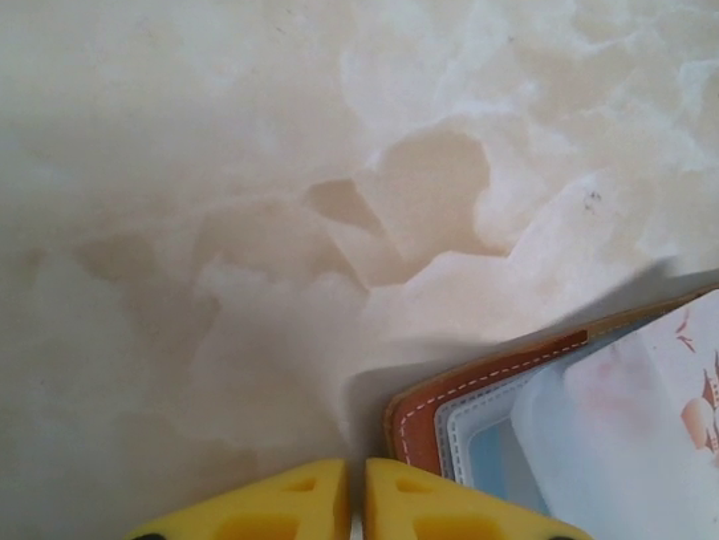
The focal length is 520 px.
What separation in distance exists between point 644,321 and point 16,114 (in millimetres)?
134

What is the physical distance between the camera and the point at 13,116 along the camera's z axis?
68 mm

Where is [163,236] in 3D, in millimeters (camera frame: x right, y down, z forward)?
(-29, -5, 77)

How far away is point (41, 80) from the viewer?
70 mm

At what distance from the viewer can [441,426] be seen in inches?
3.67

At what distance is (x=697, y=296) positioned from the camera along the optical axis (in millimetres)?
142

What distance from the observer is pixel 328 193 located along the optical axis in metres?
0.090

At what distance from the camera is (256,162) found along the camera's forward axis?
0.276 feet

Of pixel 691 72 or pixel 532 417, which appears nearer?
pixel 532 417

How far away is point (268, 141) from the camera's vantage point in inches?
3.34

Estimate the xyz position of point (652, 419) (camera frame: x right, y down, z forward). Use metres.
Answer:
(0.065, 0.033, 0.114)

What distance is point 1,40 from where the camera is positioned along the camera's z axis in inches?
2.66

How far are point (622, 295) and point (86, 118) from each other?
121 mm

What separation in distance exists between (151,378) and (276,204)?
33mm

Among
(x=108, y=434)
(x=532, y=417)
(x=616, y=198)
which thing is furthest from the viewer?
(x=616, y=198)

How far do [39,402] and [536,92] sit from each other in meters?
0.108

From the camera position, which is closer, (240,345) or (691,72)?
(240,345)

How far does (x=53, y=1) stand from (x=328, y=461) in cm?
7.9

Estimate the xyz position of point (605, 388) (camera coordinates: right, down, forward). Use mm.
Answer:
(52, 25, 109)

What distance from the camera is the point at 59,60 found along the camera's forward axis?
0.071m

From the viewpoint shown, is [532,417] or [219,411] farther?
[532,417]

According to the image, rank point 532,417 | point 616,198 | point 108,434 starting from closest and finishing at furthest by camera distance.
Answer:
point 108,434 → point 532,417 → point 616,198
